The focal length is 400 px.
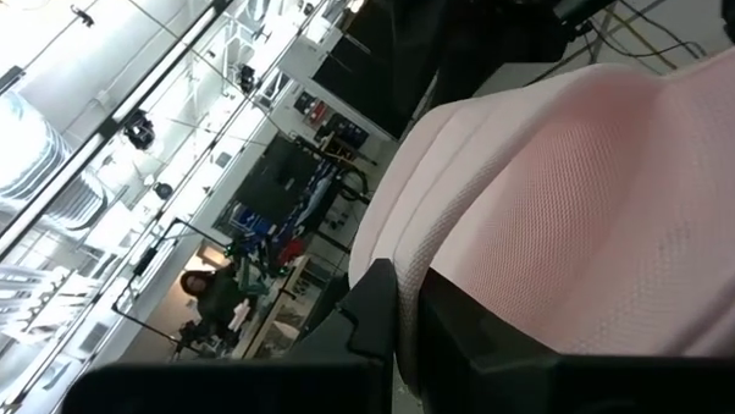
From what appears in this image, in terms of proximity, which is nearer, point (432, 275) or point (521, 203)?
point (432, 275)

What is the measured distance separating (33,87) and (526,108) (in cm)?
366.3

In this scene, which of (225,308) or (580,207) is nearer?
(580,207)

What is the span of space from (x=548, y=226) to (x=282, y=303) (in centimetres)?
300.7

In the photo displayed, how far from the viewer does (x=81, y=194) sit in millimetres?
3363

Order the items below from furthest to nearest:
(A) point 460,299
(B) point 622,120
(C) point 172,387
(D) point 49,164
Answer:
1. (D) point 49,164
2. (B) point 622,120
3. (A) point 460,299
4. (C) point 172,387

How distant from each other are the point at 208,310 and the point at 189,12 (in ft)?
9.183

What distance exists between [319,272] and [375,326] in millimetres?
3271

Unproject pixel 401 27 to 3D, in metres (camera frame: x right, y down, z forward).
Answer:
(0.018, -0.098, 0.214)

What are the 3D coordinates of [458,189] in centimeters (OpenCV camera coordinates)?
(2.0, -0.4, 8.9)

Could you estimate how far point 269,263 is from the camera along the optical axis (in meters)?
3.274

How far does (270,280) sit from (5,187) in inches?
71.61

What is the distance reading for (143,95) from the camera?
2571 mm

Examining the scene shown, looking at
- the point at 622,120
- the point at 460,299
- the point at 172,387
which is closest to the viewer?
the point at 172,387

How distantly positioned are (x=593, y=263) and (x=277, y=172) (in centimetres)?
327.4

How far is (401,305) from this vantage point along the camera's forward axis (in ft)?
0.288

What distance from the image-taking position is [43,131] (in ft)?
7.791

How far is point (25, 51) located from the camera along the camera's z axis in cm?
252.5

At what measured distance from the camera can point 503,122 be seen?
93mm

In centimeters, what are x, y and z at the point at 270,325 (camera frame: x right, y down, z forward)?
(-71.7, 87.2, 289.1)

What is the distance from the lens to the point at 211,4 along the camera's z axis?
2.831 m

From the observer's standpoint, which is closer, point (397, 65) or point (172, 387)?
point (172, 387)

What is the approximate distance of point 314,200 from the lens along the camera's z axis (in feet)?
10.910
